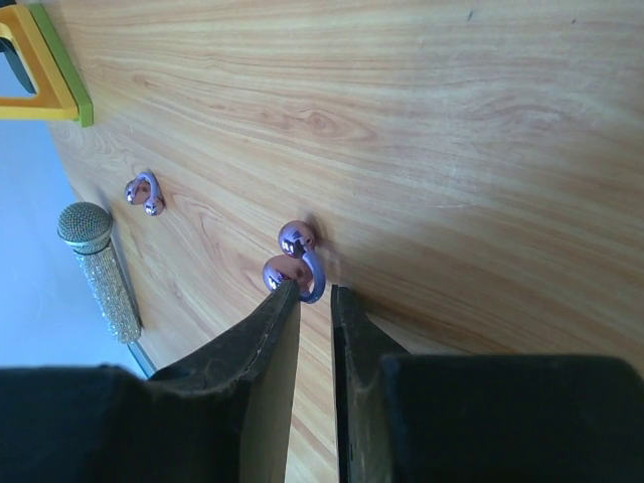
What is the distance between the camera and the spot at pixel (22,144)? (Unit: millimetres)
about 645 mm
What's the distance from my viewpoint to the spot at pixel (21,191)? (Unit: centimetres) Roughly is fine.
about 67 cm
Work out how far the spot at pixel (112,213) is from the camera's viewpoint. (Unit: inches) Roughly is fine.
about 18 in
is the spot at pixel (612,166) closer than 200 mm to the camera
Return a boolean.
true
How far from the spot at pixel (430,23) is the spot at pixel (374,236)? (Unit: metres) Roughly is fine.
about 0.06 m
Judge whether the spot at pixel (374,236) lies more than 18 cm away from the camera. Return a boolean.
false
